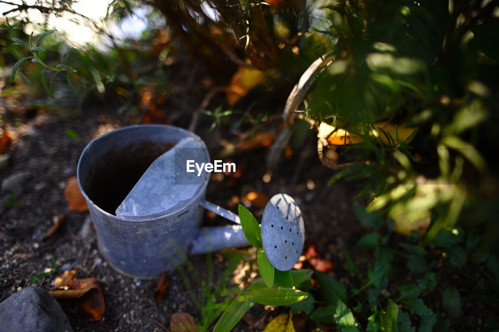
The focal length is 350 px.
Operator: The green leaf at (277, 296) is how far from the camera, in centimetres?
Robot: It's roughly 29.4 centimetres from the lens.
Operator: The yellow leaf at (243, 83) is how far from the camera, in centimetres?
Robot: It's roughly 42.7 centimetres from the lens.
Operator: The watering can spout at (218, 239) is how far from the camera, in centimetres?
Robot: It's roughly 35.1 centimetres from the lens.
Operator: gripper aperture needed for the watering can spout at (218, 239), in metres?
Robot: Maybe 0.024 metres.
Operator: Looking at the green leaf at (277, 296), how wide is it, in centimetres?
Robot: Just about 1.5 centimetres.
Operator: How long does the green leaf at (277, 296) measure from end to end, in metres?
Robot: It's 0.050 metres long.
